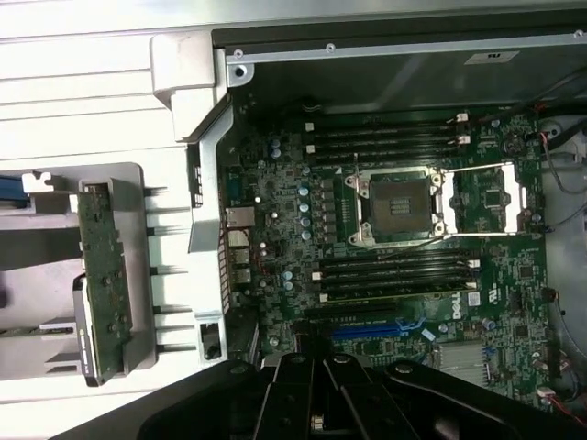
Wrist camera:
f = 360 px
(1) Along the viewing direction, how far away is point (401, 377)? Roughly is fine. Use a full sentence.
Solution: The range from the camera to point (401, 377) is 0.10 meters.
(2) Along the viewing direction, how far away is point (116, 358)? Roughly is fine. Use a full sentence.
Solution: The range from the camera to point (116, 358) is 0.31 meters.
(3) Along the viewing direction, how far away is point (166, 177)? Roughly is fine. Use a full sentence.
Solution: The range from the camera to point (166, 177) is 0.36 meters.
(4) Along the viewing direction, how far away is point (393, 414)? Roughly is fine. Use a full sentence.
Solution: The range from the camera to point (393, 414) is 0.08 meters.
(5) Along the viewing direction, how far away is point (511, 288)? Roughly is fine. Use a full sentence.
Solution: The range from the camera to point (511, 288) is 0.35 meters.
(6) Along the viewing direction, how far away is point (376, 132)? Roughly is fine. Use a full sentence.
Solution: The range from the camera to point (376, 132) is 0.34 meters.
